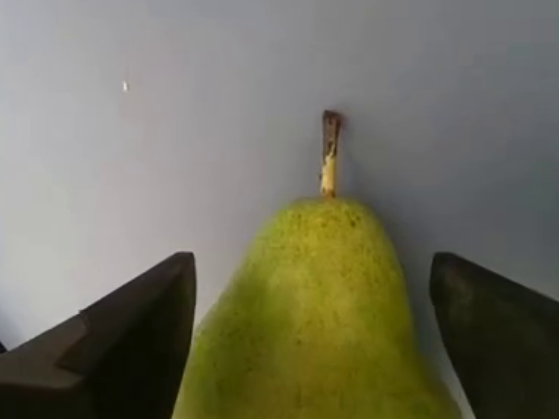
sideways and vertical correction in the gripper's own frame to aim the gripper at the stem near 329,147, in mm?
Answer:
3 mm to the right / 29 mm up
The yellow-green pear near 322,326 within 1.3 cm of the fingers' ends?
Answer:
no
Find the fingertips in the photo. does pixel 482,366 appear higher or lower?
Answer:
lower
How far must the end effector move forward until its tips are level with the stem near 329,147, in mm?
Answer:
around 9 mm
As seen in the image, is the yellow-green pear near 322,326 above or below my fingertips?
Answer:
below
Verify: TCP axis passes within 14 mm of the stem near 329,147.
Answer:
no
